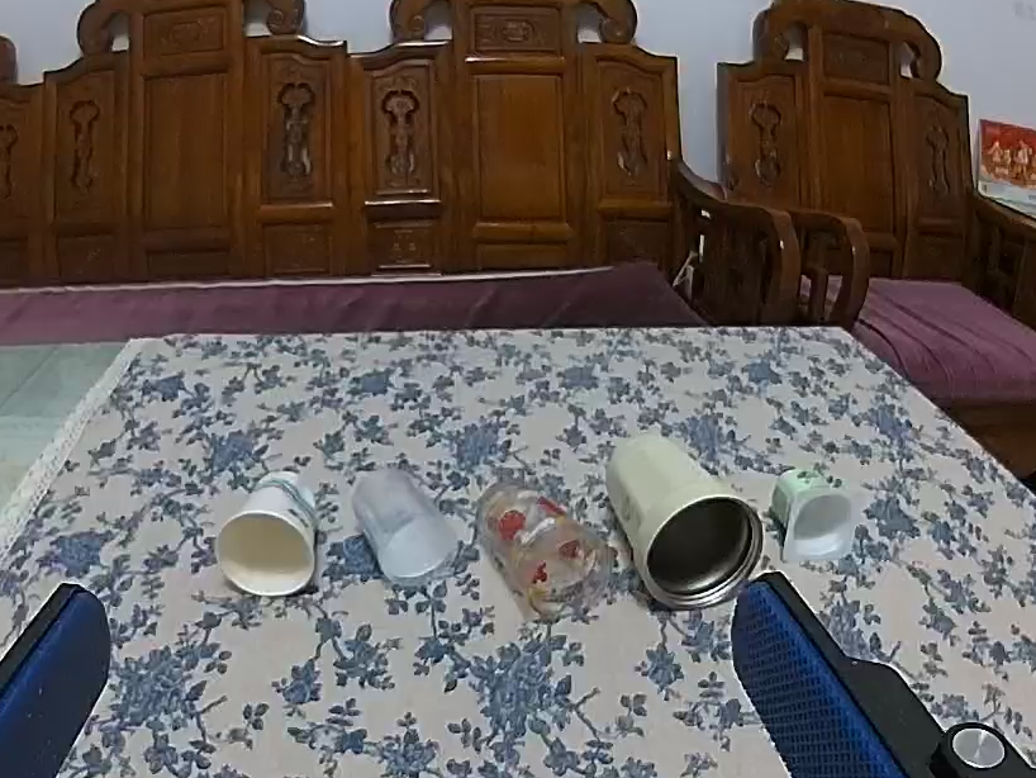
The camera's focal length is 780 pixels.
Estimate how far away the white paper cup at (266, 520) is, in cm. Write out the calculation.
Physical size ≈ 9.0 cm
Edges: (266, 474), (266, 596)
Size in pixels = 596 - 474 = 122 px
Distance = focal length * physical size / size in pixels = 780 * 9.0 / 122 = 57.5 cm
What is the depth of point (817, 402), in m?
0.803
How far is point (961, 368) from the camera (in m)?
1.089
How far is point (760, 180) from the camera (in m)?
1.590
